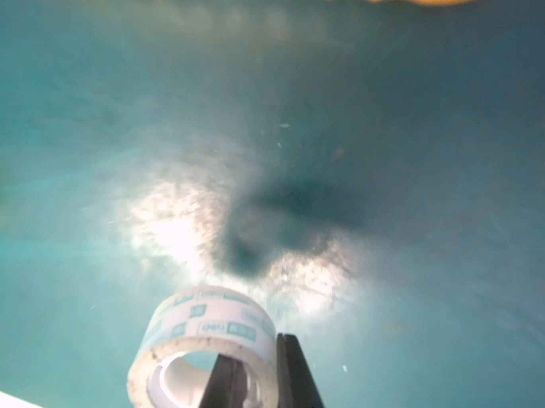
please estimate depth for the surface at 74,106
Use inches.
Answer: That's 4.5 inches.
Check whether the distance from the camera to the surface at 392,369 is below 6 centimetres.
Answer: No.
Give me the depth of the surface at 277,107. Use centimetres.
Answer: Approximately 11.6 centimetres.
